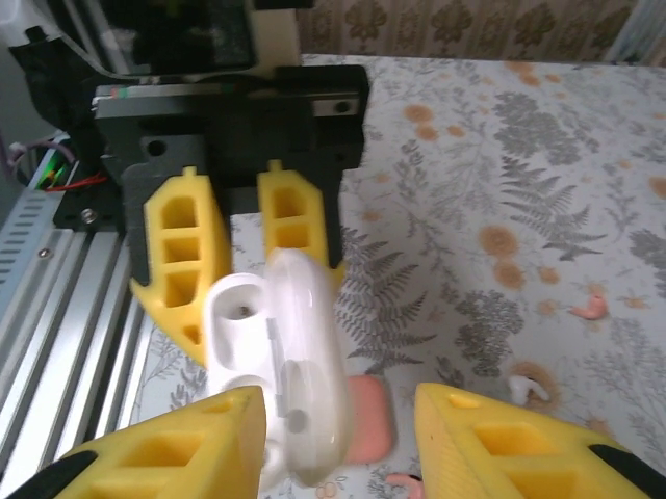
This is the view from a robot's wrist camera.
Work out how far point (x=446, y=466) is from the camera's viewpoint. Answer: It's roughly 7.0 cm from the lens.
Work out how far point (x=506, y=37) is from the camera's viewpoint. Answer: It's roughly 68.5 cm from the lens.
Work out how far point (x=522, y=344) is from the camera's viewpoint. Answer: It's roughly 34.4 cm from the lens.
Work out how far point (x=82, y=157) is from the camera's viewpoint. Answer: It's roughly 40.5 cm from the lens.
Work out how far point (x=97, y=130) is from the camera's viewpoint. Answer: It's roughly 38.5 cm from the lens.
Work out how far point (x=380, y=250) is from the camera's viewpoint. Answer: It's roughly 39.7 cm from the lens.
